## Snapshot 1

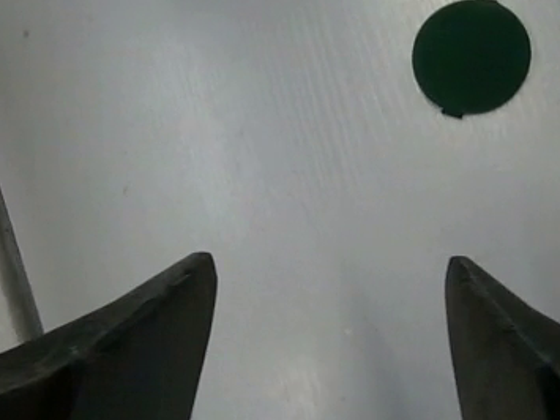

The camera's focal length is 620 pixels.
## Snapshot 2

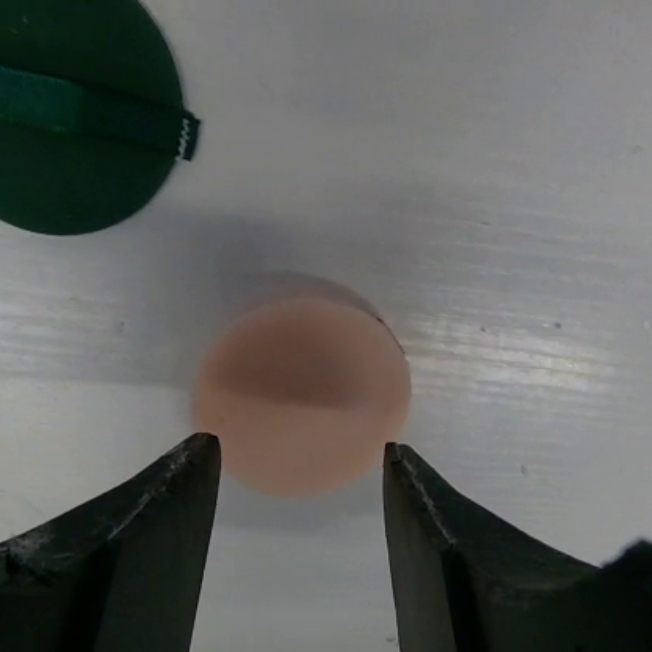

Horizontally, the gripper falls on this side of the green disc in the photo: right
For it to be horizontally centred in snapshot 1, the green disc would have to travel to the left.
